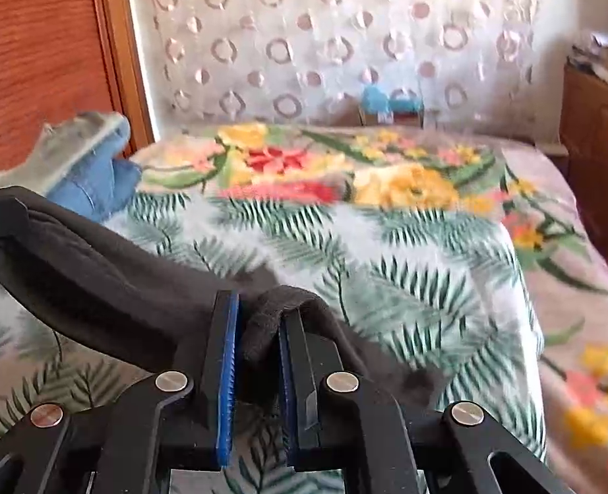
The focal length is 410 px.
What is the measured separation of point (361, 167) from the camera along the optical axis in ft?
3.932

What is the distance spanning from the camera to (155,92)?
2.339 meters

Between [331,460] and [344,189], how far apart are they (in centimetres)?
103.6

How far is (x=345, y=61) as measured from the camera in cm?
202.8

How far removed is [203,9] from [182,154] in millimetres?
1210

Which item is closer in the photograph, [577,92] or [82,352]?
[82,352]

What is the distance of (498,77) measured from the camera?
1.839 meters

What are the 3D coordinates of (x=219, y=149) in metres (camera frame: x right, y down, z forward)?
(-0.292, -0.337, 1.387)

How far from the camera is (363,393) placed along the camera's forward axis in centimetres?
7.7

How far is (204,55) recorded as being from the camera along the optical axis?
2158 millimetres

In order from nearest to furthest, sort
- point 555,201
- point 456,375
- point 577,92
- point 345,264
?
point 456,375 < point 345,264 < point 555,201 < point 577,92

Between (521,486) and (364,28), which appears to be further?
(364,28)

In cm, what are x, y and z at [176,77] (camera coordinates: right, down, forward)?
(-75.9, -102.1, 226.7)

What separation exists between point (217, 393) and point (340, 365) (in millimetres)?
28

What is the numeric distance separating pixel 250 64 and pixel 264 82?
129 millimetres

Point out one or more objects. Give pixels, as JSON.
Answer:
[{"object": "pants", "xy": [100, 278]}]

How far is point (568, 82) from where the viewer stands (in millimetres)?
1716

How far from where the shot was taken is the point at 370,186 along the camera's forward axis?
3.592ft
